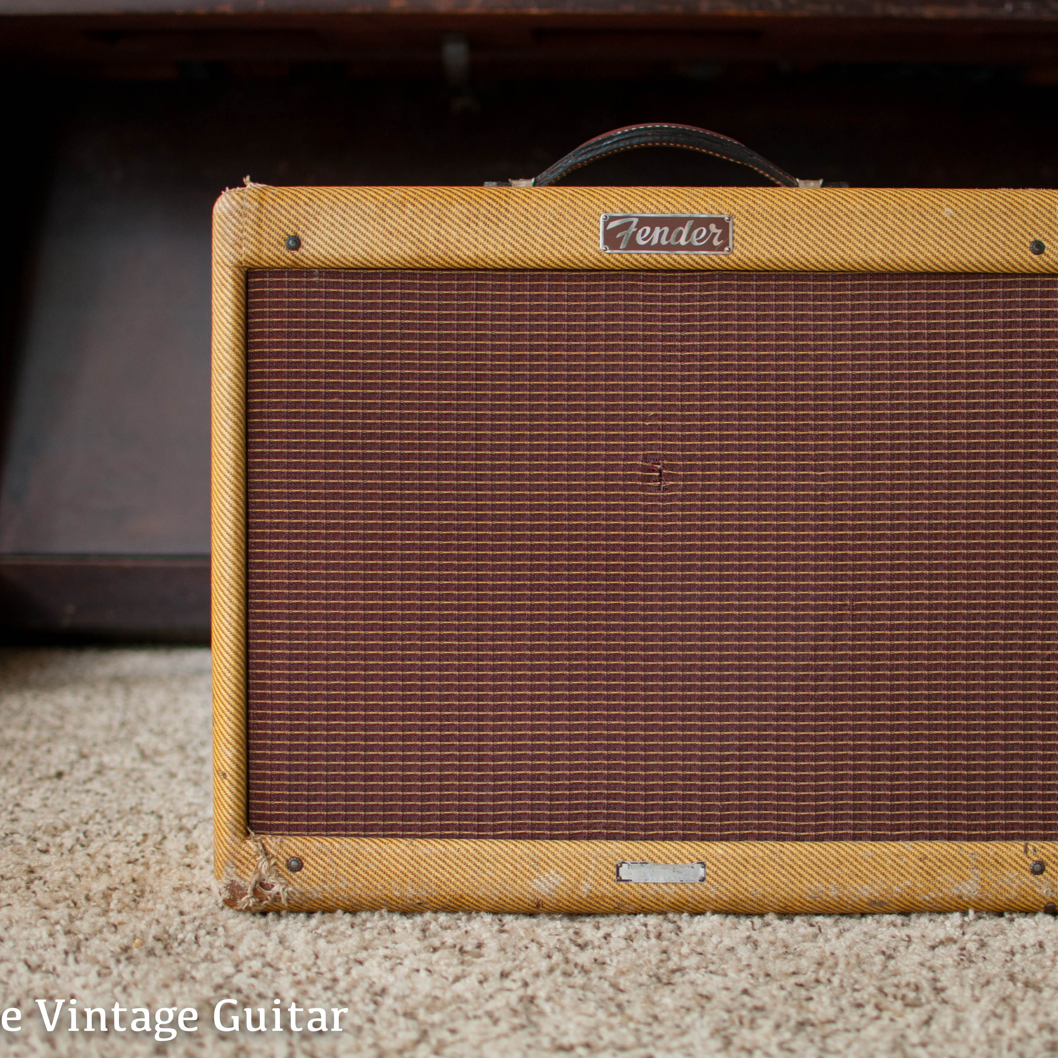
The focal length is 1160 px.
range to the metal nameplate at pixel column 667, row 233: 65.4 cm
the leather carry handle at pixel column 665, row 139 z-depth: 67.0 cm
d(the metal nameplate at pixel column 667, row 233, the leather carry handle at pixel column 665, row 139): 6.1 cm
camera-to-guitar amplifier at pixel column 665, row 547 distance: 66.1 cm
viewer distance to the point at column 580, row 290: 65.8 cm
